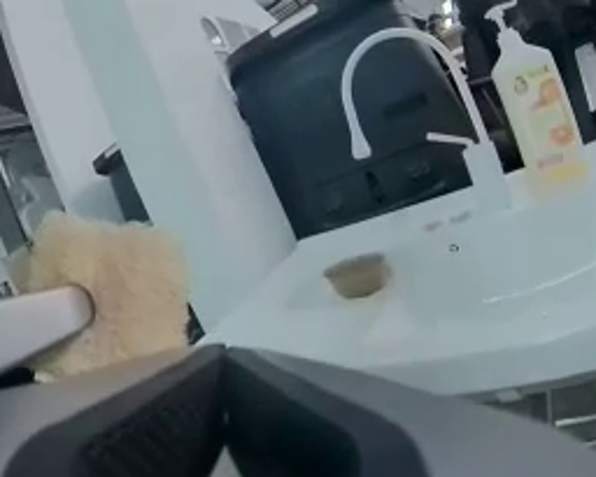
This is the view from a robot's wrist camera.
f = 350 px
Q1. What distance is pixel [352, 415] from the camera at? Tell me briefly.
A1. Looks like 3.0 inches.

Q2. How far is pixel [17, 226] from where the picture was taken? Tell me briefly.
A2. Pixel [17, 226] sits about 75.5 inches away.

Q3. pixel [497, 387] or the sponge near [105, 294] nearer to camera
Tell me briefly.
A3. It's the sponge near [105, 294].

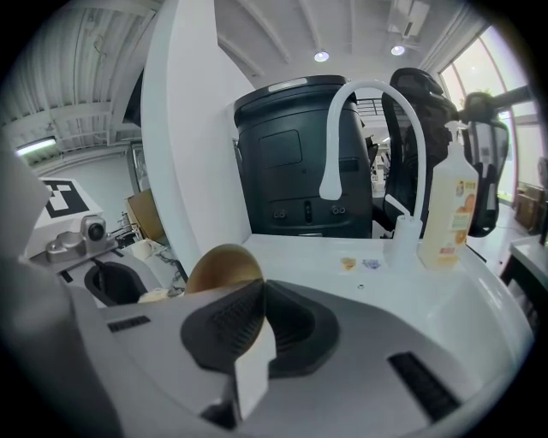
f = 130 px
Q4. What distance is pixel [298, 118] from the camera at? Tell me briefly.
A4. Looks like 15.2 inches.

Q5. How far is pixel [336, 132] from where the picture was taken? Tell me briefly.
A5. Pixel [336, 132] sits about 5.2 inches away.

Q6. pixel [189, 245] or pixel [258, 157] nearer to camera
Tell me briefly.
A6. It's pixel [189, 245].

